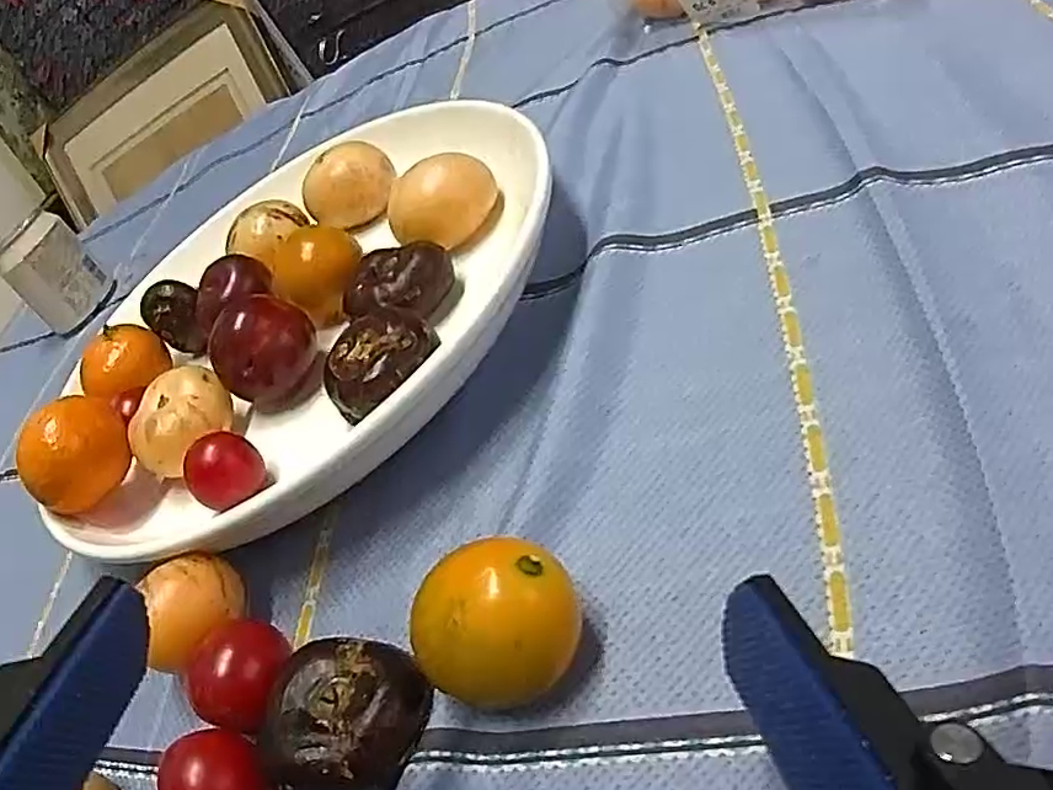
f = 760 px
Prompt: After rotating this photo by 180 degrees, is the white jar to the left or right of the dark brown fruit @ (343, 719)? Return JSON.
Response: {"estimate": "right"}

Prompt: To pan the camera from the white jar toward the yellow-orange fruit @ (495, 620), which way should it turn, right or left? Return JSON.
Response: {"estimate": "right"}

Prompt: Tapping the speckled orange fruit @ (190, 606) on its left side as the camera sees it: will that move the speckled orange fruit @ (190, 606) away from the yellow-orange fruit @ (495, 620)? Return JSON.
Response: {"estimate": "no"}

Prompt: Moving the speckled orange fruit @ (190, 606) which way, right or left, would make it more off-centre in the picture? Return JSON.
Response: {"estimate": "left"}

